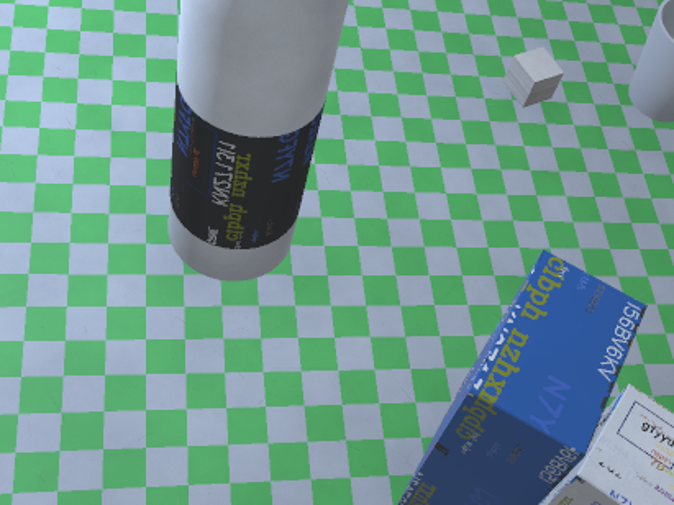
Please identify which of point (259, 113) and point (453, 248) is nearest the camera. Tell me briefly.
It looks like point (259, 113) is nearer.
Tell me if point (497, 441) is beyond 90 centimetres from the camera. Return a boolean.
false
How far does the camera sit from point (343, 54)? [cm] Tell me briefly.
Its depth is about 83.8 centimetres.
